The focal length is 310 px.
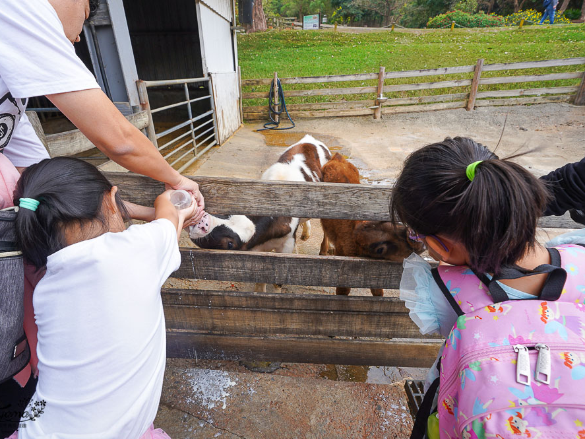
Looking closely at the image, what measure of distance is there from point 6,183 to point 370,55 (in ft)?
66.2

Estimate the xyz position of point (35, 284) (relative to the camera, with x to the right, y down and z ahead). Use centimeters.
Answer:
(-95, 24, 115)

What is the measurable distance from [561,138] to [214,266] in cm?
1138

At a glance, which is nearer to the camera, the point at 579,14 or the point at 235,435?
the point at 235,435

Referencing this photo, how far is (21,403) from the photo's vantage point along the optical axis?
4.16 feet

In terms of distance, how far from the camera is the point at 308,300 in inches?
83.8

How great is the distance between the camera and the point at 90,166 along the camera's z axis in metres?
1.09

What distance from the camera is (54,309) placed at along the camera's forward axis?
859mm

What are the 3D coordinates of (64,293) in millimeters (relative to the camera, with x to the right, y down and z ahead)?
(-626, 203, 853)

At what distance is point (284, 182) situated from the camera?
170 cm

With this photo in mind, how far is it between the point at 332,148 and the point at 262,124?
4128mm

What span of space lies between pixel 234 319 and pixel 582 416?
6.20 ft

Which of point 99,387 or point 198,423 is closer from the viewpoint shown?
point 99,387

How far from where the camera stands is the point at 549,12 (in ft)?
78.7

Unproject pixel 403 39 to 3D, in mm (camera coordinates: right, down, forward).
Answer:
(7596, -12290, 21076)

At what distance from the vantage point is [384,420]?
6.76 feet

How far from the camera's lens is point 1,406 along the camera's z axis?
123 cm

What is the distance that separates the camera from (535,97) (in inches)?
447

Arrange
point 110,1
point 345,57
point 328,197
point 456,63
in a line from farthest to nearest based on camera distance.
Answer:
point 345,57 > point 456,63 > point 110,1 > point 328,197

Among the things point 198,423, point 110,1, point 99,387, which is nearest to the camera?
point 99,387

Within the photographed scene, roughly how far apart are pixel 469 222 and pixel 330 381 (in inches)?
74.1

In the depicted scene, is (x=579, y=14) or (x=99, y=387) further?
(x=579, y=14)

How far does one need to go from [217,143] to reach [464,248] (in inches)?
341
